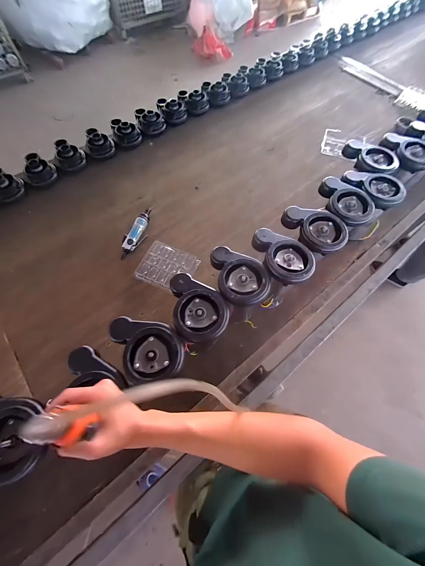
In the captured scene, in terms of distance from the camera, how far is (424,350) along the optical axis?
168.8cm

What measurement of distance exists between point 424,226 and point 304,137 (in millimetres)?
635

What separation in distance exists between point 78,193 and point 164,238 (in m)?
0.487

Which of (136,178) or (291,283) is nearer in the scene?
(291,283)

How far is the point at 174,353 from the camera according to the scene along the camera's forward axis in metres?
0.452

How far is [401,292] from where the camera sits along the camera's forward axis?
63.83 inches

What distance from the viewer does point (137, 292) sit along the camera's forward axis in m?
0.697

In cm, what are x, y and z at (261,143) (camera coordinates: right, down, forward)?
(22.1, -62.8, 102.9)

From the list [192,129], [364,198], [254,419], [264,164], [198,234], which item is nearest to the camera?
[254,419]

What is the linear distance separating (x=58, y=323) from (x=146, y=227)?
402 mm

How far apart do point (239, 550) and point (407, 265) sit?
169.9cm

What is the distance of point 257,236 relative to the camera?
57.8 centimetres

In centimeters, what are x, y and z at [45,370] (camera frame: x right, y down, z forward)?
(-45.3, 23.7, 61.8)

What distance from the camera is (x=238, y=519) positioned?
0.314m

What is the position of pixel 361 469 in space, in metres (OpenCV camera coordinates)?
(0.154, 0.193, 0.236)

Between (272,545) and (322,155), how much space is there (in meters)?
1.238

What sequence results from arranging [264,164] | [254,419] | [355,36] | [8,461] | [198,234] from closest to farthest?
[254,419], [8,461], [198,234], [264,164], [355,36]

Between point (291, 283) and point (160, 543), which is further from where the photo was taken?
point (160, 543)

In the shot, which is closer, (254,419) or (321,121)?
(254,419)

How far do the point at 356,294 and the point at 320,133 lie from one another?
0.833 metres

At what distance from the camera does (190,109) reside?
1102 mm

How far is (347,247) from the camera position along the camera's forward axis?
2.556 feet

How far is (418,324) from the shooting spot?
166.2 cm
